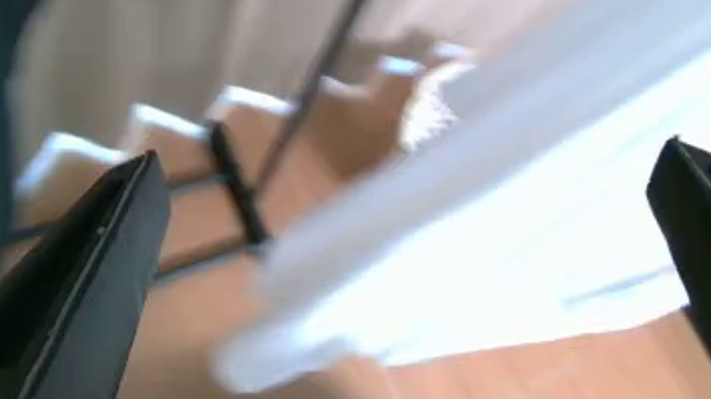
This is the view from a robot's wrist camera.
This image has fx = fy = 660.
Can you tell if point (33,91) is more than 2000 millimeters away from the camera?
No

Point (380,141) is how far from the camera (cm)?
160.5 centimeters

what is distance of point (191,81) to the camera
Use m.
1.226 meters

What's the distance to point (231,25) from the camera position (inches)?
42.6 inches

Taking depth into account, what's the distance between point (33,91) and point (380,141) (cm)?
80.2 centimeters

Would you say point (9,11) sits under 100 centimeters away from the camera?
Yes

